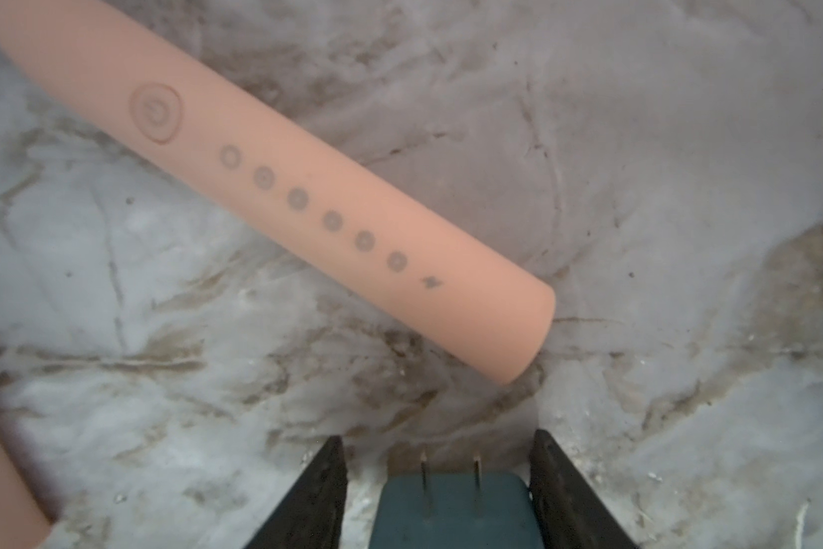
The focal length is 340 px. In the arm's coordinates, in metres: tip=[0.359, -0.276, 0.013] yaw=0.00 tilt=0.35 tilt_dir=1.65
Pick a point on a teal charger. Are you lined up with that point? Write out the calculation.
Teal charger: pixel (452, 510)
Where the gripper would land: (433, 452)
Gap right in the image ≈ 0.005 m
Gap up in the image ≈ -0.005 m
Image right, in the arm's axes = (cos(yaw), sin(yaw)) = (cos(0.00), sin(0.00)) = (1.000, 0.000)
Image up, in the arm's axes = (-sin(yaw), cos(yaw)) = (0.000, 1.000)
Move = gap right × image right + gap up × image up = 0.005 × (1.000, 0.000) + (-0.005) × (0.000, 1.000) = (0.005, -0.005) m
Target = tip + move = (0.359, -0.276) + (0.005, -0.005) = (0.364, -0.281) m
Length of the move = √(0.005² + (-0.005)²) = 0.007 m
Lined up (within 0.02 m)? 0.007 < 0.02, so yes
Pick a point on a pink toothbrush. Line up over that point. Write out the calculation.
Pink toothbrush: pixel (270, 184)
Where the gripper would land: (433, 452)
Gap right in the image ≈ -0.031 m
Gap up in the image ≈ 0.068 m
Image right, in the arm's axes = (cos(yaw), sin(yaw)) = (cos(0.00), sin(0.00)) = (1.000, 0.000)
Image up, in the arm's axes = (-sin(yaw), cos(yaw)) = (0.000, 1.000)
Move = gap right × image right + gap up × image up = -0.031 × (1.000, 0.000) + 0.068 × (0.000, 1.000) = (-0.031, 0.068) m
Target = tip + move = (0.359, -0.276) + (-0.031, 0.068) = (0.328, -0.208) m
Length of the move = √((-0.031)² + 0.068²) = 0.075 m
Lined up before moving (within 0.02 m)? 0.075 ≥ 0.02, so no
